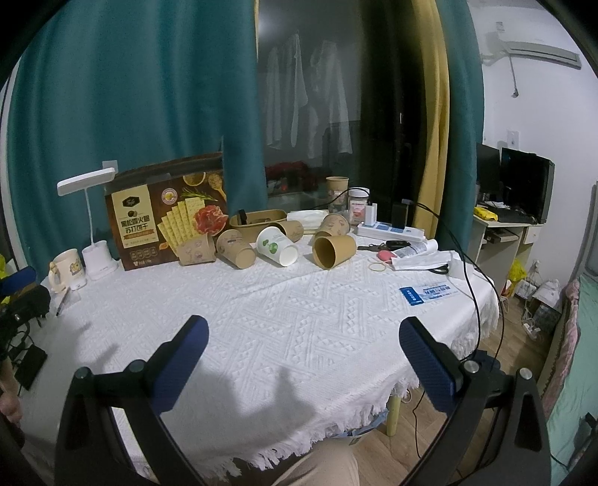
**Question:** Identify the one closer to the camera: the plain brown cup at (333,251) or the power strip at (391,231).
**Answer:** plain brown cup

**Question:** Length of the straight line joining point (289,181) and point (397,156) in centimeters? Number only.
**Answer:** 56.8

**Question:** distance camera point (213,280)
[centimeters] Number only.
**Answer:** 46.6

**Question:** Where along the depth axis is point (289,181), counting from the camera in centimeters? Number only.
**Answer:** 113.0

